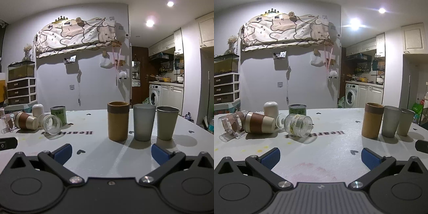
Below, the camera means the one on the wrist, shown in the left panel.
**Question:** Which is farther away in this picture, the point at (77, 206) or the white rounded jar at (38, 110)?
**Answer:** That would be the white rounded jar at (38, 110).

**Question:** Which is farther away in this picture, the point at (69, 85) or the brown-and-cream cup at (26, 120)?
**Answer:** That would be the point at (69, 85).

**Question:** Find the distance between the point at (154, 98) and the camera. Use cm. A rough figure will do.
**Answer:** Its depth is about 301 centimeters.

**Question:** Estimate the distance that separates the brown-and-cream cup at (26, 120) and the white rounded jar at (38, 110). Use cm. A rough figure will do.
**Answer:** The distance is about 8 centimeters.

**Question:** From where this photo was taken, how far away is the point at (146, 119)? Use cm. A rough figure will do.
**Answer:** 36 centimeters, roughly.

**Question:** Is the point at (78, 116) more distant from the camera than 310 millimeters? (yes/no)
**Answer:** yes

